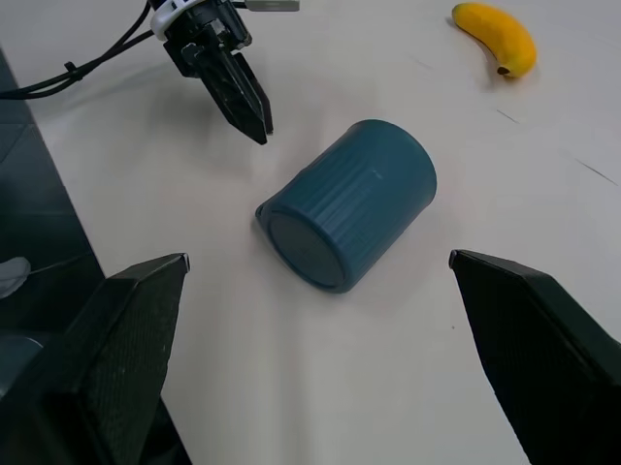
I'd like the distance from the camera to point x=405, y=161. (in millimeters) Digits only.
241
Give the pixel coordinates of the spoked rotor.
No spoked rotor in view
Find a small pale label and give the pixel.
Not in view
